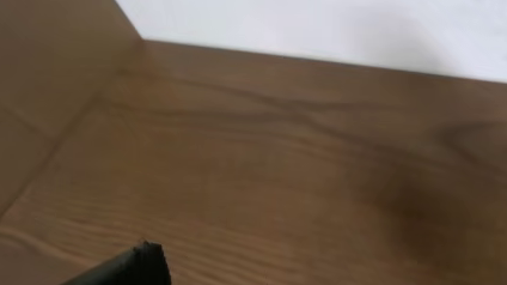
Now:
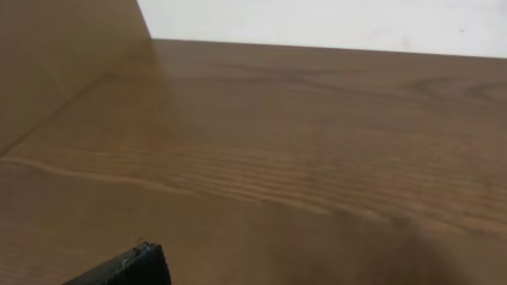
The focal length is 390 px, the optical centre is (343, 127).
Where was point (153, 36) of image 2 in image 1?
[144, 37]
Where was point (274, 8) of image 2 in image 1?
[273, 20]
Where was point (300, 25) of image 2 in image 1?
[307, 39]
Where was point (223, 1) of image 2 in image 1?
[212, 8]
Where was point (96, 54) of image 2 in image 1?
[78, 81]
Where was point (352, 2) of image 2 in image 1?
[368, 20]
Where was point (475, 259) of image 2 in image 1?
out of view
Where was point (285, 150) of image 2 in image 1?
[285, 238]
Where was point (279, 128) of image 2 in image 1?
[279, 201]
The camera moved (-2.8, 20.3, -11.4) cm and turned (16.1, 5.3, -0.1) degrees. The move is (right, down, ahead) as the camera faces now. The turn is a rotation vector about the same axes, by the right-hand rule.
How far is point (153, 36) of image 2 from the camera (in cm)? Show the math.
In image 1: (144, 37)
Lens distortion: small
With the camera's turn undone = (144, 37) rotated by (-16.1, -5.3, 0.1) degrees = (102, 146)
Disparity in y = 146 − 36 = 110 px
Pixels from centre = 146 − 127 = 19 px
Depth = (focal length × move down − pixels from centre × move ahead) ÷ disparity = (390 × 20.3 − 19 × (-11.4)) ÷ 110 = (7917 − (-216.6)) ÷ 110 = 8133.6 ÷ 110 = 73.9 cm
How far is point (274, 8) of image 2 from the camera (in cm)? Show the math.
In image 1: (273, 20)
Lens distortion: small
With the camera's turn undone = (273, 20) rotated by (-16.1, -5.3, 0.1) degrees = (238, 131)
Disparity in y = 131 − 8 = 123 px
Pixels from centre = 131 − 127 = 4 px
Depth = (focal length × move down − pixels from centre × move ahead) ÷ disparity = (390 × 20.3 − 4 × (-11.4)) ÷ 123 = (7917 − (-45.6)) ÷ 123 = 7962.6 ÷ 123 = 64.7 cm
